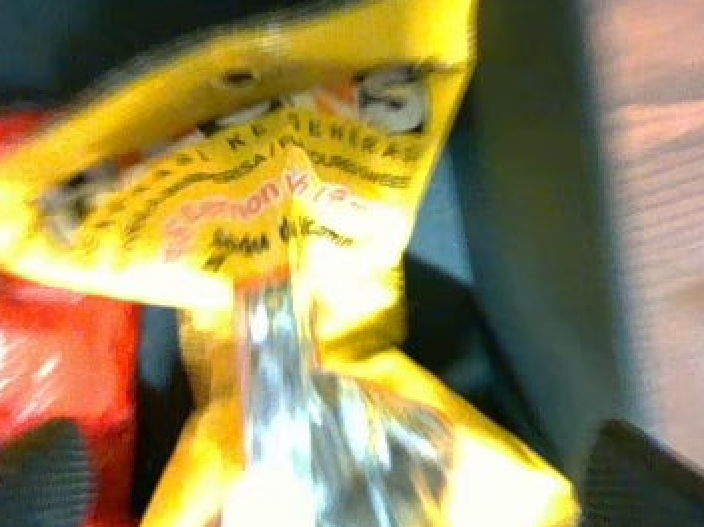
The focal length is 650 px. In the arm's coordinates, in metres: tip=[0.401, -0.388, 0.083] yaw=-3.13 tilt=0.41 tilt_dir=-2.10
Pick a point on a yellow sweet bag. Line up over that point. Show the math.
Yellow sweet bag: at (238, 224)
Going straight down, the gripper lands at: (257, 311)
Gap right in the image ≈ -0.009 m
Gap up in the image ≈ 0.028 m
Image right, in the arm's axes = (cos(yaw), sin(yaw)) = (cos(-3.13), sin(-3.13)) = (-1.000, -0.012)
Image up, in the arm's axes = (-sin(yaw), cos(yaw)) = (0.012, -1.000)
Move = gap right × image right + gap up × image up = -0.009 × (-1.000, -0.012) + 0.028 × (0.012, -1.000) = (0.009, -0.028) m
New position = tip + move = (0.401, -0.388) + (0.009, -0.028) = (0.410, -0.416) m
Distance to move = √(0.009² + (-0.028)²) = 0.029 m
Lined up already (within 0.02 m)? 0.029 ≥ 0.02, so no
